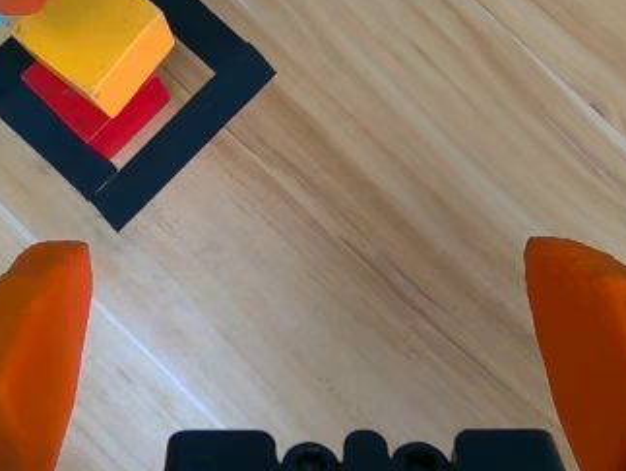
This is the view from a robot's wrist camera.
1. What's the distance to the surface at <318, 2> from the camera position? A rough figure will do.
Somewhere near 0.35 m.
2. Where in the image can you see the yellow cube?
<99, 31>
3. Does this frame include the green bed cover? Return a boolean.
false
